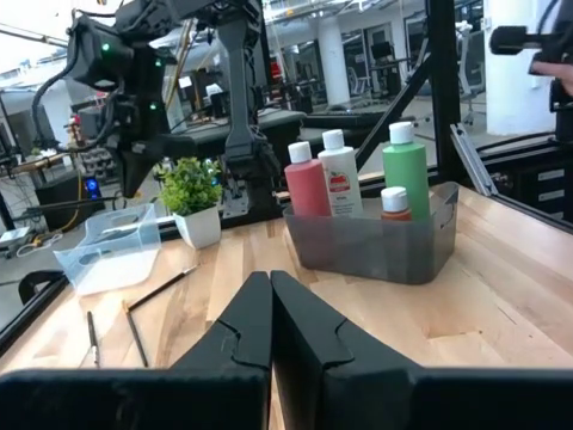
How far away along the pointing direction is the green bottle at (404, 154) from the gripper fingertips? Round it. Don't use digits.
thirty-six centimetres
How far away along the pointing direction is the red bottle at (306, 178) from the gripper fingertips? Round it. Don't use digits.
thirty-nine centimetres
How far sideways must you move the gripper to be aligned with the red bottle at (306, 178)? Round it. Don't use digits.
right: eight centimetres
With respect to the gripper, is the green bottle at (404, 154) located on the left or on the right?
right
